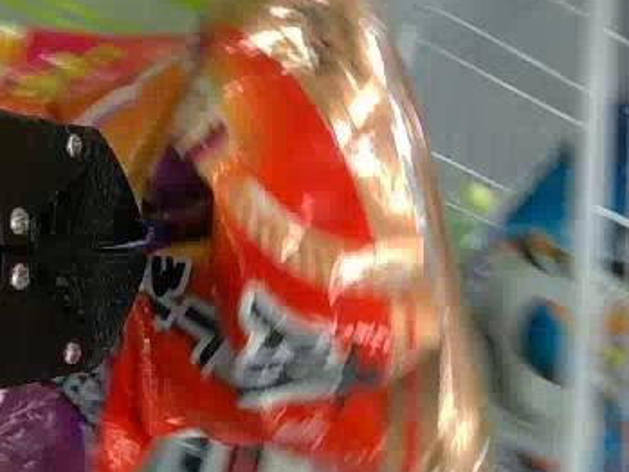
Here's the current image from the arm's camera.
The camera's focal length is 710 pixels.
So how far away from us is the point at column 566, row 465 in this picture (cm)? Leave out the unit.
23.2
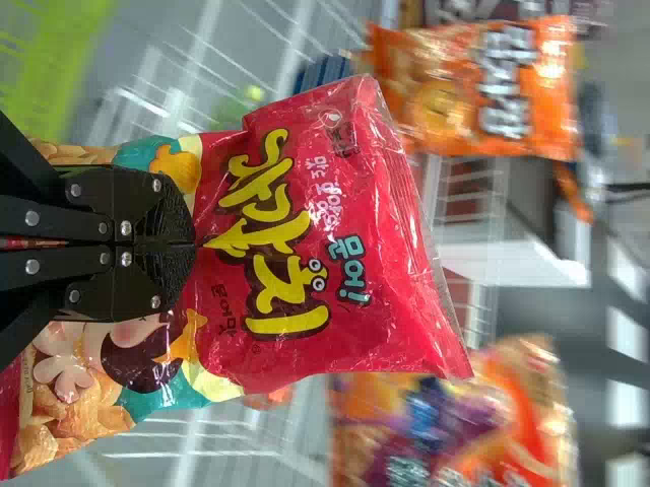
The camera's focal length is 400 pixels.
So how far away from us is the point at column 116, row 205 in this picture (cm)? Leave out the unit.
12.2
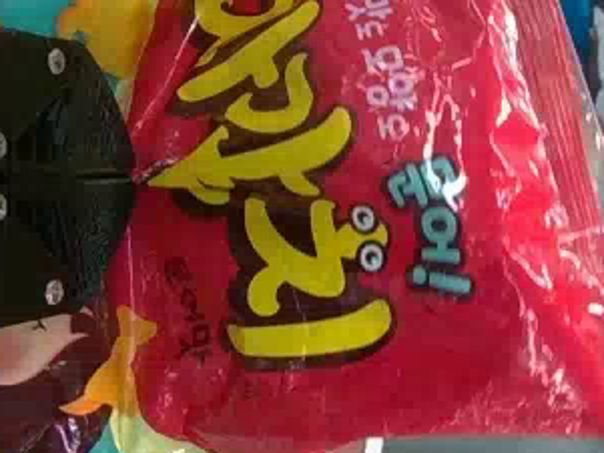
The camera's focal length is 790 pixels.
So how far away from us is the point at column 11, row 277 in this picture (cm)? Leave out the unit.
13.8
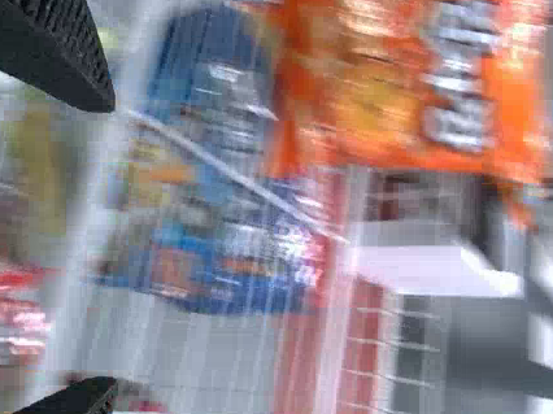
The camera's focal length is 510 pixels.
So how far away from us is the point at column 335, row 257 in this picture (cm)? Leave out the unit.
48.6
